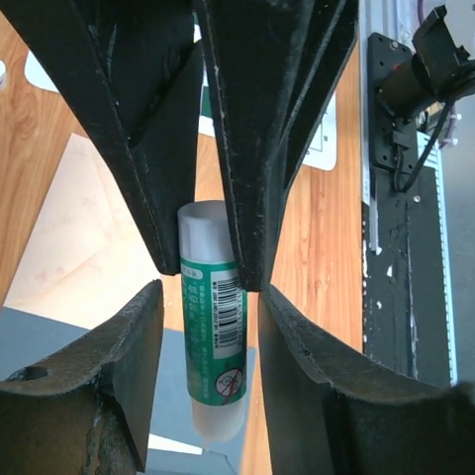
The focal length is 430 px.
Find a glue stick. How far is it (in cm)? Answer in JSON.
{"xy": [211, 287], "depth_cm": 11.4}
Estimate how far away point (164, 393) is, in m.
0.356
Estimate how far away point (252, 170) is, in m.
0.088
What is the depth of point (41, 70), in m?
0.387
